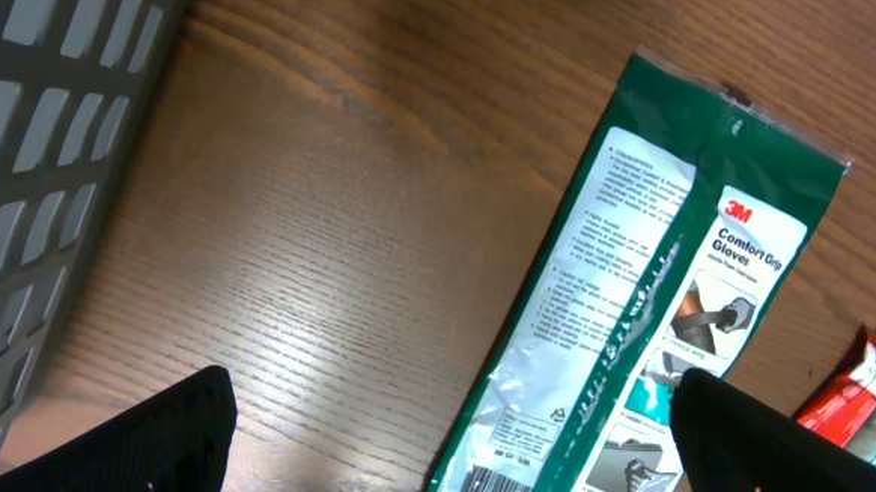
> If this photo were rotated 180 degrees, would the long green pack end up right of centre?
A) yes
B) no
B) no
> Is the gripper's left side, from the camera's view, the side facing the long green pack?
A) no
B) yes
A) no
